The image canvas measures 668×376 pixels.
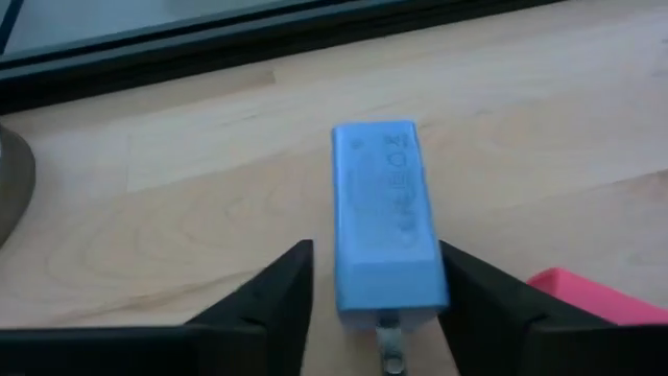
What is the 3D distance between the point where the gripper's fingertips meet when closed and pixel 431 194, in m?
0.049

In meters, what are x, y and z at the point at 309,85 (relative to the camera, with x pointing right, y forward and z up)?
(-0.014, 0.178, 0.056)

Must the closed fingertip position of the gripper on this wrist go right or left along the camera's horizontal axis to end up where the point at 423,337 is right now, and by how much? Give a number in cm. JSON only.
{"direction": "right", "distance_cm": 2.0}

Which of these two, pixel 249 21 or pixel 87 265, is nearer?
pixel 87 265

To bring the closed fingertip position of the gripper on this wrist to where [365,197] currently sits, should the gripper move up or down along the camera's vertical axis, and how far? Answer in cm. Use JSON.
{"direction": "up", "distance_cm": 1.7}

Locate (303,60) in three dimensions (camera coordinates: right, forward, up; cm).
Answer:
(-1.9, 18.7, 7.3)

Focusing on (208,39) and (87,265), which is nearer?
(87,265)

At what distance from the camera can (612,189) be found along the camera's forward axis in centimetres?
13.9

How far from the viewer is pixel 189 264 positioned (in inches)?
5.35

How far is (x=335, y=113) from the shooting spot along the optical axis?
16.8 centimetres

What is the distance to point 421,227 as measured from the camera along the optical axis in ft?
0.280

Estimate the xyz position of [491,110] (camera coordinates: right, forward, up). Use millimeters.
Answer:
(75, 163, 39)

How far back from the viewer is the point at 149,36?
179 mm

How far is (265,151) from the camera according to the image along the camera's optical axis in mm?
160

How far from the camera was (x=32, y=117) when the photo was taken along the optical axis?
18.0 cm

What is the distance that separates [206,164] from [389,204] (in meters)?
0.104

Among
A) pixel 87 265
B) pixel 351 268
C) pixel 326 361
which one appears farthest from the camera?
pixel 87 265

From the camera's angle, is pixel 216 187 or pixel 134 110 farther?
pixel 134 110

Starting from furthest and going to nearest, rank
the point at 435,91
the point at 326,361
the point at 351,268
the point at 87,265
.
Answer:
the point at 435,91
the point at 87,265
the point at 326,361
the point at 351,268

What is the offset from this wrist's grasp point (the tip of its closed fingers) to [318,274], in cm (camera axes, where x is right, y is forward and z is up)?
(-1.7, 2.2, -1.3)

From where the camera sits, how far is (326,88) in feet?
0.579

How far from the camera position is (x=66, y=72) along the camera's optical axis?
17.1 cm

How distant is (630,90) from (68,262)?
268 millimetres

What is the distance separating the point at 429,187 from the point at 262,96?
0.097 metres

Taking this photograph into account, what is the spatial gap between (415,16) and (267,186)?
0.410 ft

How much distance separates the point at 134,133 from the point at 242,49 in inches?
2.81

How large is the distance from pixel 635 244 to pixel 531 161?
4.8 centimetres
